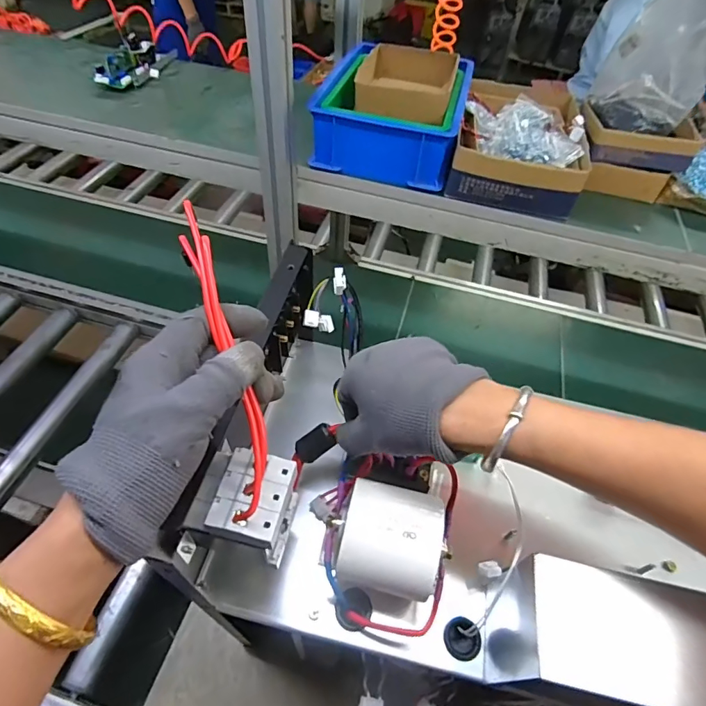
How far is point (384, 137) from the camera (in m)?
0.641
